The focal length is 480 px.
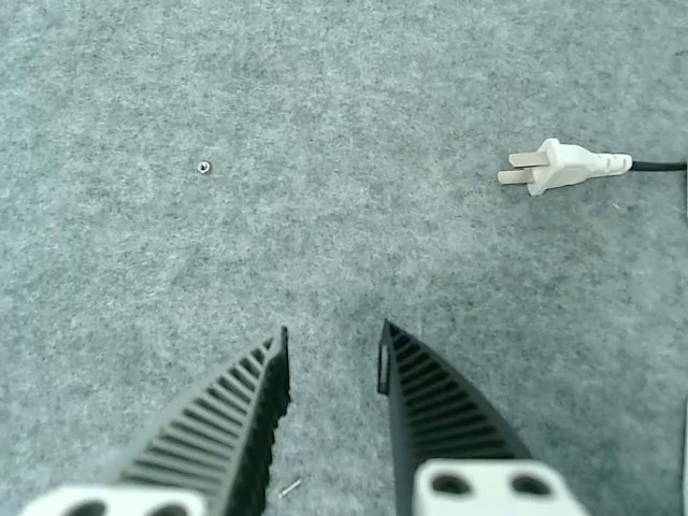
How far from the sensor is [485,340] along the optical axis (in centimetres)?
18.7

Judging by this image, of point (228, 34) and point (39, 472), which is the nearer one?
point (39, 472)

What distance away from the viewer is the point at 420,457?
84 mm

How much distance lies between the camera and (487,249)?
7.80 inches

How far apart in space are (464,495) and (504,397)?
0.116 meters

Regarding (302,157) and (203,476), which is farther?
(302,157)

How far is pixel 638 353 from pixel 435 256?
0.083m

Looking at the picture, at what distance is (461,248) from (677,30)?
15.4cm

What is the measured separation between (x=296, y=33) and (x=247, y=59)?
27 mm

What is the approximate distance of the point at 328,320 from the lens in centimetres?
19.1

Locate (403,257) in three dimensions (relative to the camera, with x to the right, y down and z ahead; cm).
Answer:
(2.5, 0.0, 19.8)

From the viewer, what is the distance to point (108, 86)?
0.750 feet

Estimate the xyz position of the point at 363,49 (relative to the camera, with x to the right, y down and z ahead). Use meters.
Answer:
(0.010, -0.098, 0.229)

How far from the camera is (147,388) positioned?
186mm

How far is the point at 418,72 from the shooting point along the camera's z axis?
0.225 m

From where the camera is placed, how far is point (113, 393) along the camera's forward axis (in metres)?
0.186

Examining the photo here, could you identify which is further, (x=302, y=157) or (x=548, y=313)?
(x=302, y=157)

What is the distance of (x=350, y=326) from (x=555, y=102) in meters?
0.136

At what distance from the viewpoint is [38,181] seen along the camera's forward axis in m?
0.214

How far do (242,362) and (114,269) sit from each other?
11.8cm

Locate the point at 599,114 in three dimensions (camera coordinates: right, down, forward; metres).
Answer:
(0.114, -0.064, 0.215)

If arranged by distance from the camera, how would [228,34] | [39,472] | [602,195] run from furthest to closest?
[228,34] > [602,195] > [39,472]

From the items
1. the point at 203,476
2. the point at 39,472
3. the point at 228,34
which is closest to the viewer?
the point at 203,476
